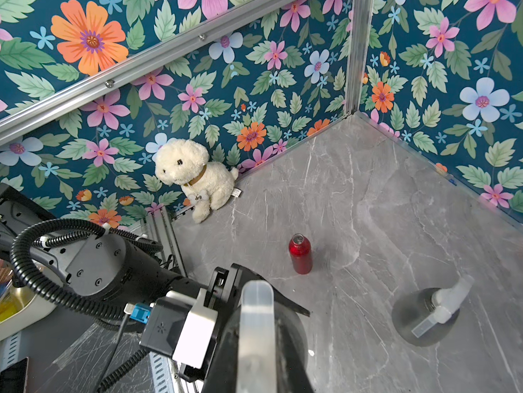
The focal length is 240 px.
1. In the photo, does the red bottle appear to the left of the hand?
no
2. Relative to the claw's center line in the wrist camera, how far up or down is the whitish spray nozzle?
Estimate: 2.0 cm up.
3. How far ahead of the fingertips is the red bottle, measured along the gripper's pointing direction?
Around 34.1 cm to go.
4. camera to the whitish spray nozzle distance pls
Depth: 7.6 cm.
